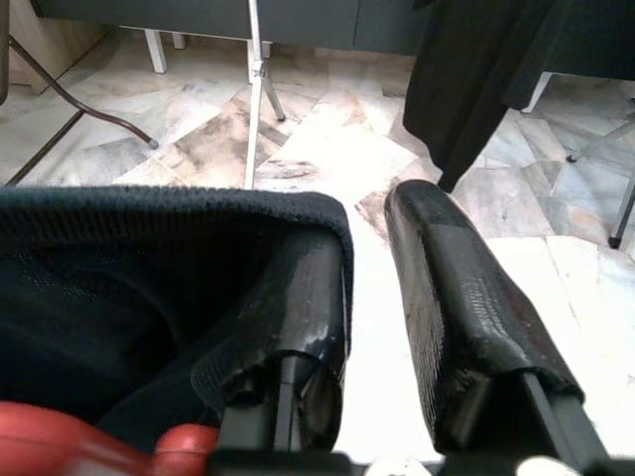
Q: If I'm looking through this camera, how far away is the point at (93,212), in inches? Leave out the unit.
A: 2.8
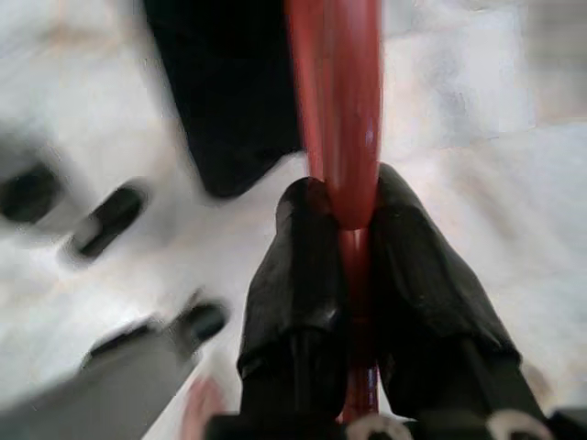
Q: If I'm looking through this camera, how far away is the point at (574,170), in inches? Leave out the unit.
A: 33.0
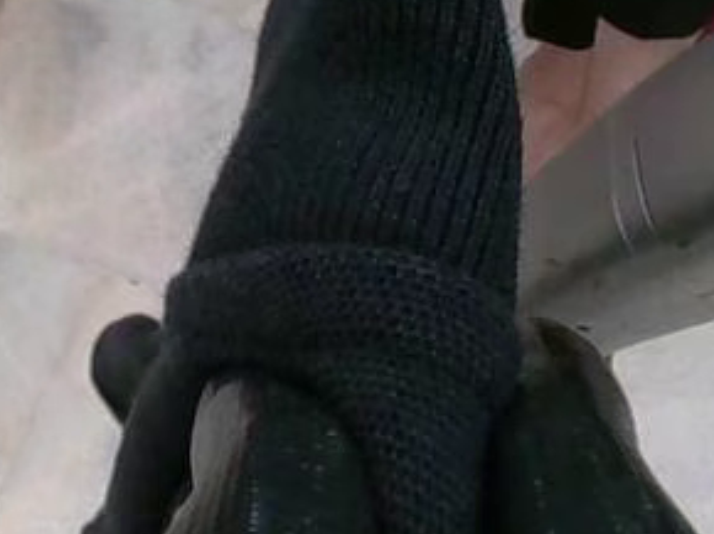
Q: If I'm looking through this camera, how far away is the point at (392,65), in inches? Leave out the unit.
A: 3.4
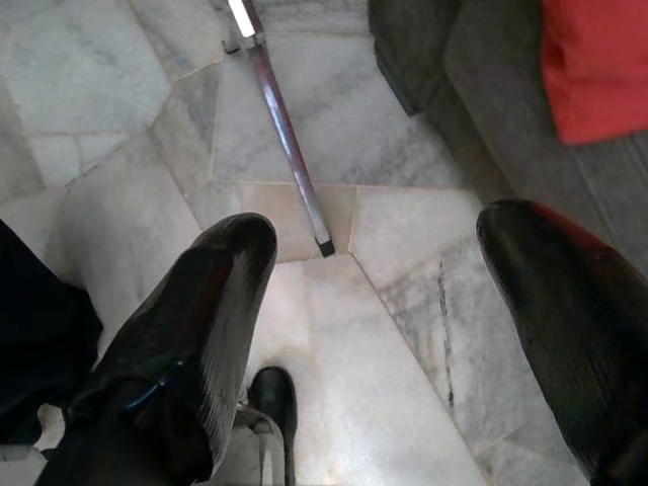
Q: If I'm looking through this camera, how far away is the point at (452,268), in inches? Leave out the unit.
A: 26.4
